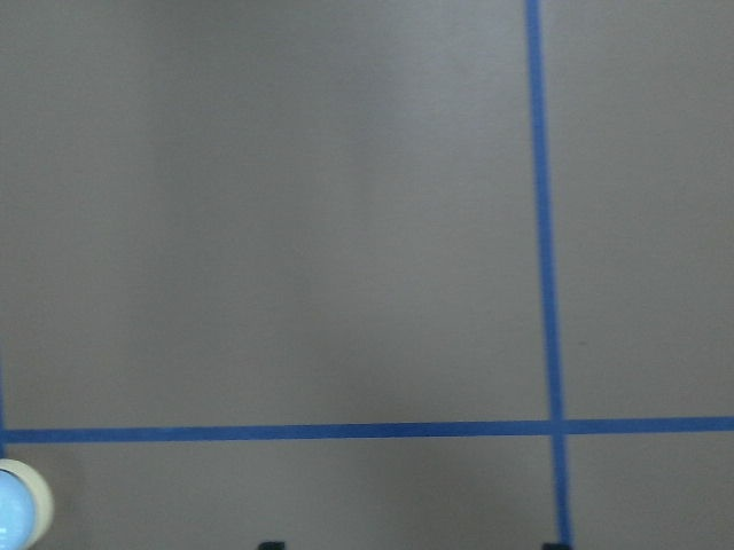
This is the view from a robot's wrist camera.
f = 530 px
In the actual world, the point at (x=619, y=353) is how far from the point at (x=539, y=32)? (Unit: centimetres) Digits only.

22.7

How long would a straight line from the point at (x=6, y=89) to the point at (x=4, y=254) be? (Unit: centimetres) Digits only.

11.9

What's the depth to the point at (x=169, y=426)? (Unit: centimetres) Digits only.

37.2

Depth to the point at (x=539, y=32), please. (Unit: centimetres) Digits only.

36.3

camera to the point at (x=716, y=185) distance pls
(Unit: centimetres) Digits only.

35.9

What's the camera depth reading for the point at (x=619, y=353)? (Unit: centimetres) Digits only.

36.1

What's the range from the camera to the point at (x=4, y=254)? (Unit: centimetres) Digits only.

37.8

